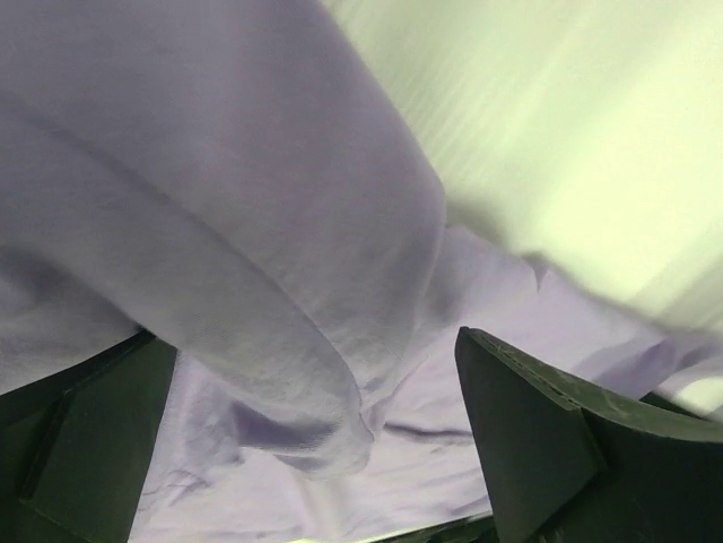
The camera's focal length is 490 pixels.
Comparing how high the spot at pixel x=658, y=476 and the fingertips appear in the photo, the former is lower.
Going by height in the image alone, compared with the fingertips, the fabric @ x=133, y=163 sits higher.
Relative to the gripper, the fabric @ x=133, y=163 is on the left.
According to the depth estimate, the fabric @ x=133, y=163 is 4.3 inches from the camera.
